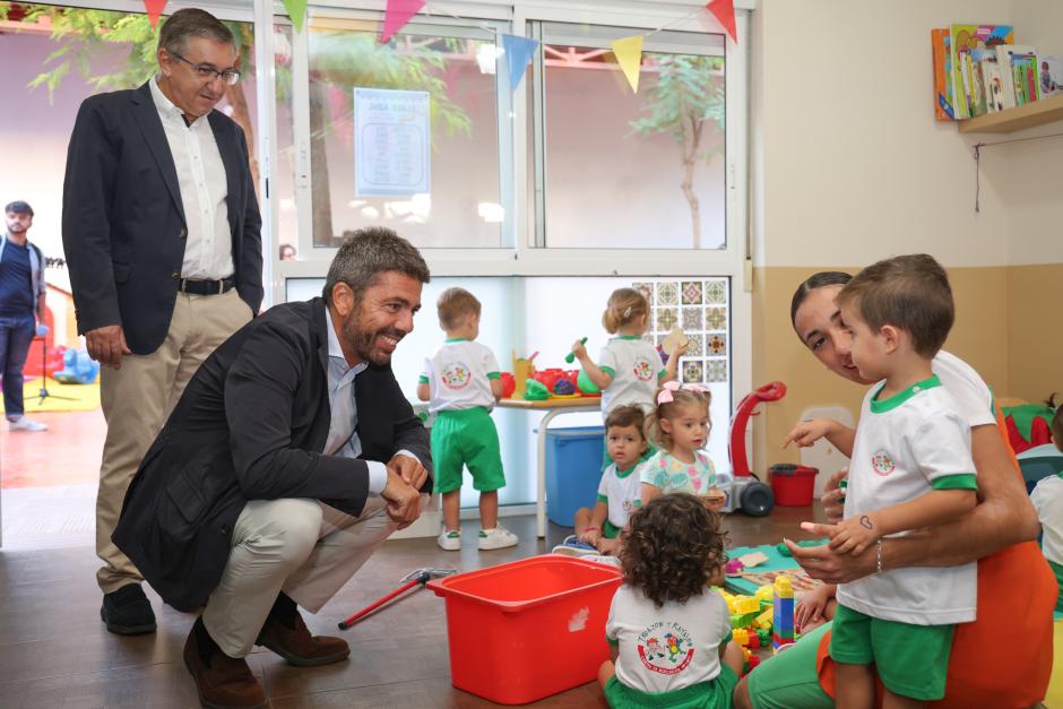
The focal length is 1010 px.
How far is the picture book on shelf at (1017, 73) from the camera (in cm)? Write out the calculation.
Endpoints: (1013, 45), (1019, 106)
Actual size ≈ 31.8 cm
Apparent size = sqrt((1019 - 1013)^2 + (106 - 45)^2) = 61 px
Distance from the camera = focal length * actual size / apparent size = 1010 * 31.8 / 61 = 526.5 cm
